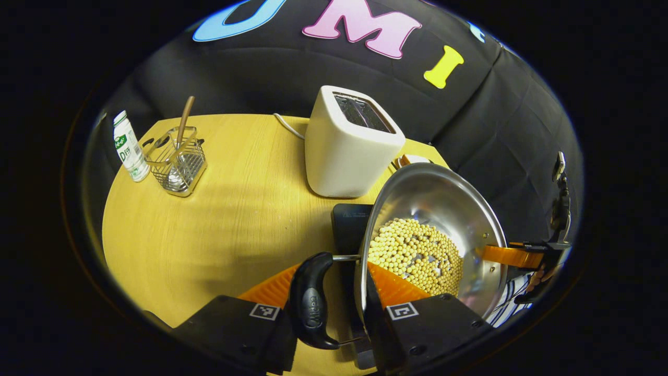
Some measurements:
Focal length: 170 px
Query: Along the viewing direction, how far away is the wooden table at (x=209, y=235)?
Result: about 0.20 m
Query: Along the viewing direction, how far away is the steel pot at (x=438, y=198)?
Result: about 0.22 m
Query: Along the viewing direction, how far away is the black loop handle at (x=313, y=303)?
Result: about 0.07 m
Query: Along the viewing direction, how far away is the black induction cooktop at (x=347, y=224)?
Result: about 0.23 m
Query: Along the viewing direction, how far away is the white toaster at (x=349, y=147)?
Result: about 0.21 m
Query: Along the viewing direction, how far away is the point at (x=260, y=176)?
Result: about 0.30 m
